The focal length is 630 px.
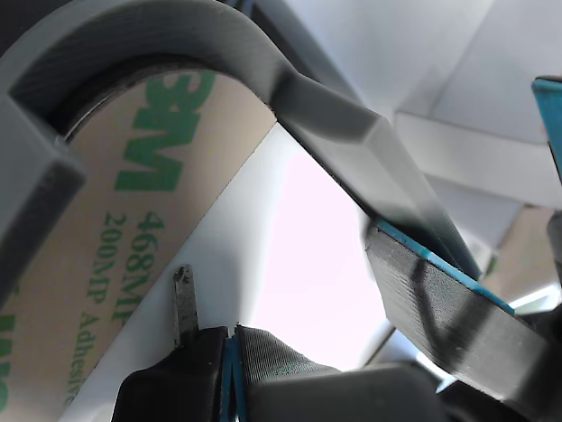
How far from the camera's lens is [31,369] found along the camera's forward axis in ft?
0.307

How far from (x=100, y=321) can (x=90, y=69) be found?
4.2 cm

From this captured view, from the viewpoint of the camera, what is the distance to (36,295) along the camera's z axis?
88mm

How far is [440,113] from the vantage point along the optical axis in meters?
0.329

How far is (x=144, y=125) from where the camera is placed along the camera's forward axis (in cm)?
8.8

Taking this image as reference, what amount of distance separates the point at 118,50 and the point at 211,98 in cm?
1.7

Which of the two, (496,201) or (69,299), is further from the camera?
(496,201)

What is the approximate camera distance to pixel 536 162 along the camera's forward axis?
278mm

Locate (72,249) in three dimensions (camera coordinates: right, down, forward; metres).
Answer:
(-0.031, 0.006, 0.089)

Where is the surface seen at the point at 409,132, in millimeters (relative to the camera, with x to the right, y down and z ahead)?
(67, -41, 315)

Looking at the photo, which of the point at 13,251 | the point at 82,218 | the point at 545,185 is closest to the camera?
the point at 13,251

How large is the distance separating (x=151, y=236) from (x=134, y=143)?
0.71 inches

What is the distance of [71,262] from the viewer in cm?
9.0

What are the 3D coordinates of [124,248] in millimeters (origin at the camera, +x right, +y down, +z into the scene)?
(-25, 6, 97)

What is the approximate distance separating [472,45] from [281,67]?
0.823 feet

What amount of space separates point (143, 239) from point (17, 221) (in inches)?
1.37

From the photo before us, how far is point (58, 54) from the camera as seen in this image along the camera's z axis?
0.080m

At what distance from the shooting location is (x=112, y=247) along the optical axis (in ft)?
0.310

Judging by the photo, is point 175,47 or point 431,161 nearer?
point 175,47

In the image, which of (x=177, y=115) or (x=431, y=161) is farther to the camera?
(x=431, y=161)

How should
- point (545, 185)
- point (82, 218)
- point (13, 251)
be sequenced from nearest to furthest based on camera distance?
point (13, 251) < point (82, 218) < point (545, 185)

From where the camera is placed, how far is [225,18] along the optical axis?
0.097 m
